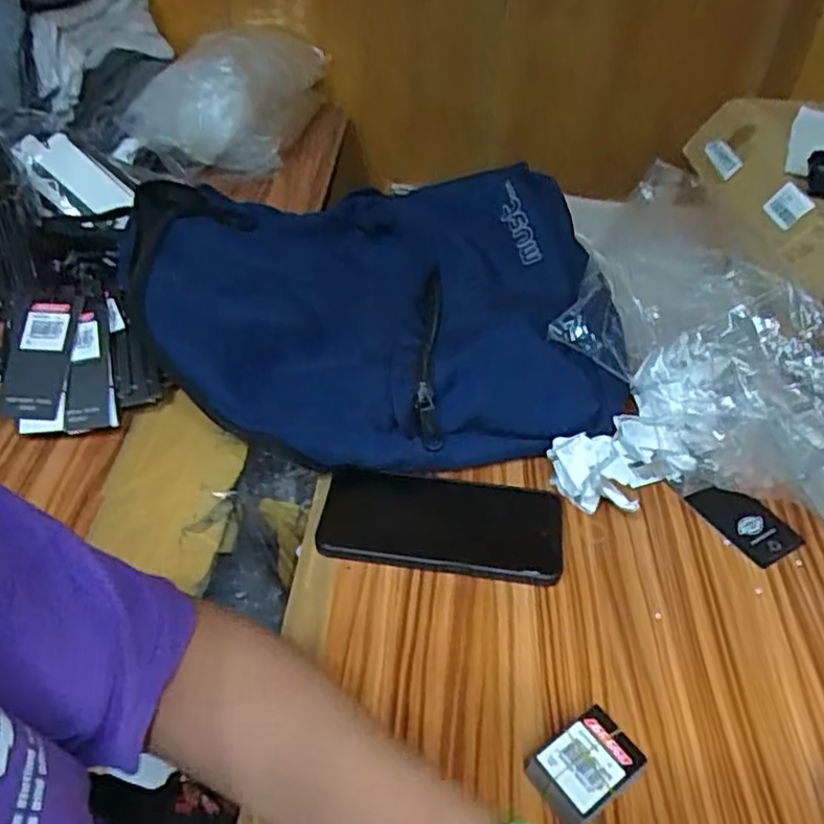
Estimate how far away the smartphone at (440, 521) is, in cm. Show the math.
Edge pixels: (321, 512), (562, 541)
Physical span across the view ≈ 17.3 cm
Span in pixels = √((562 − 321)² + (541 − 512)²) = 243 px
Focal length ≈ 710 px
Distance = focal length × physical span ÷ span in pixels = 710 × 17.3 ÷ 243 = 50.5 cm
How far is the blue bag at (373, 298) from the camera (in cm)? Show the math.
Edge pixels: (121, 285), (586, 265)
Physical span across the view ≈ 41.0 cm
Span in pixels = √((586 − 121)² + (285 − 265)²) = 465 px
Distance = focal length × physical span ÷ span in pixels = 710 × 41.0 ÷ 465 = 62.6 cm
